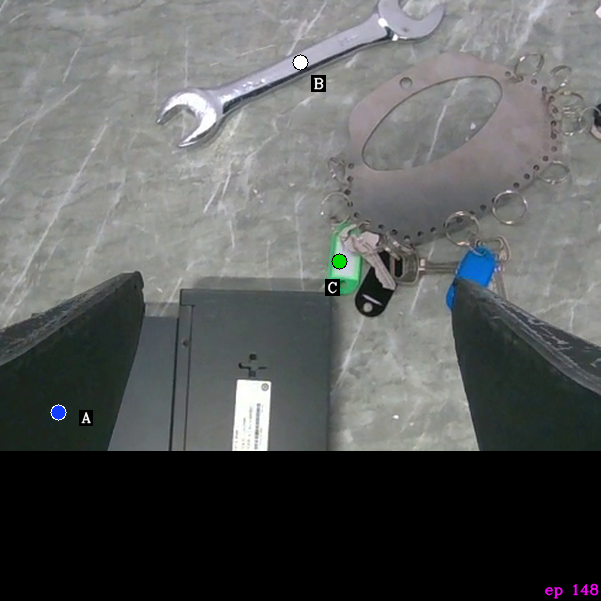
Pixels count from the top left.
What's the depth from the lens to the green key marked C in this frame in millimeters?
369
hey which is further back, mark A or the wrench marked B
wrench marked B
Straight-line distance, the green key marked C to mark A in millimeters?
277
